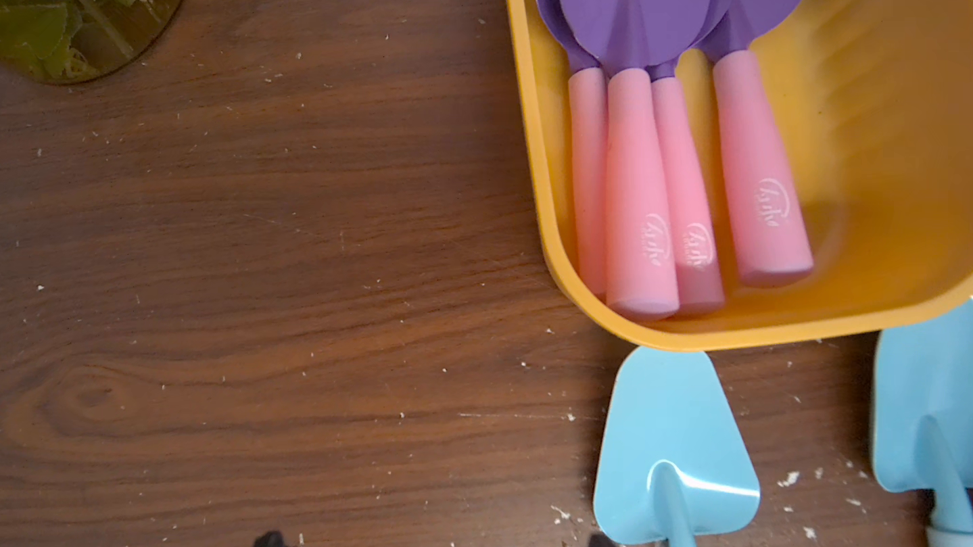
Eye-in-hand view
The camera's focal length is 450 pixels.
What is the two-direction offset between the gripper axis and the yellow box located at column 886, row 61? I need it in centimeters. Roughly is fine.
Answer: 19 cm right and 8 cm up should do it.
In gripper-forward terms, how far away is the yellow box from the tips? I need it in centimeters. Roughly is fine.
Answer: About 15 cm along the axis.
